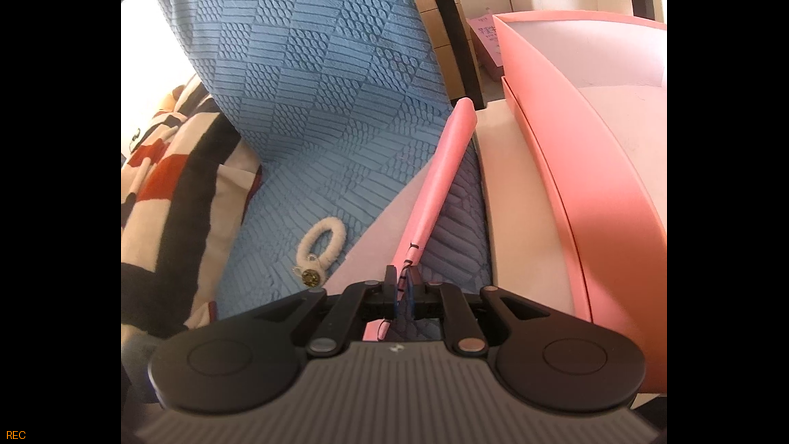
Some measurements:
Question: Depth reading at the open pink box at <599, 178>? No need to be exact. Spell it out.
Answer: nine centimetres

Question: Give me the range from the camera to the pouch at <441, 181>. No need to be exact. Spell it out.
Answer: sixteen centimetres

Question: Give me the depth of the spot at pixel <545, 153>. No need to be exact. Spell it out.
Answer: eighteen centimetres

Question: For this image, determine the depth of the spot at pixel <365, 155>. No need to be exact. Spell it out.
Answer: thirty-two centimetres

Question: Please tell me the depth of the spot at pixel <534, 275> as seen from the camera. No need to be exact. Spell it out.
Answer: seventeen centimetres

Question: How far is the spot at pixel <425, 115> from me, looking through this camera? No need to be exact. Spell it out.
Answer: thirty-one centimetres

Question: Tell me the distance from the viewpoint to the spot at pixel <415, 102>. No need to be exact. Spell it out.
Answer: thirty-one centimetres

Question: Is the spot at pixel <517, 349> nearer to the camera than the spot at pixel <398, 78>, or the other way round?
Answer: the spot at pixel <517, 349>

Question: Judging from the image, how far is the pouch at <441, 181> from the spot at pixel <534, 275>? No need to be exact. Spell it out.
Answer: ten centimetres

